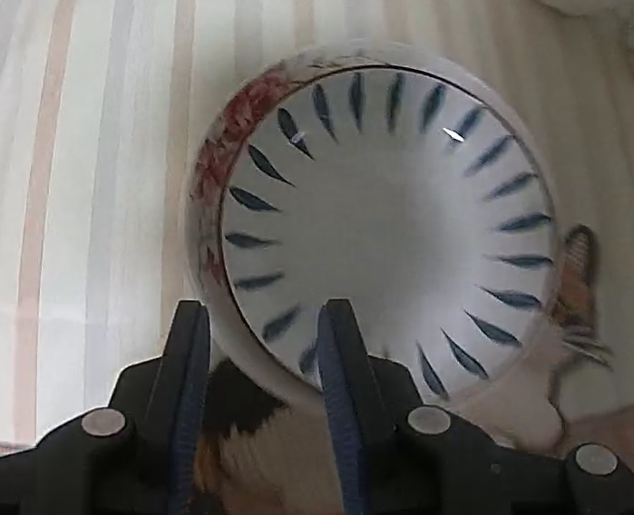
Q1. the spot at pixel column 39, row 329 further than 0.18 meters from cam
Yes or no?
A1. Yes.

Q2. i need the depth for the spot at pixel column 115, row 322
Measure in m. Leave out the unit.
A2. 0.296

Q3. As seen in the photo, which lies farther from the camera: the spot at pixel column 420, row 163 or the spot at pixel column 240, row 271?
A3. spot at pixel column 420, row 163

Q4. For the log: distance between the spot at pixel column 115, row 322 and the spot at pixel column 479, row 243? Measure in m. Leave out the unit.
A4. 0.211

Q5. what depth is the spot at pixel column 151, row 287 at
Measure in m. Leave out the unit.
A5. 0.303

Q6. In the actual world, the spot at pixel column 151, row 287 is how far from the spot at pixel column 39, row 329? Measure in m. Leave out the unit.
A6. 0.070

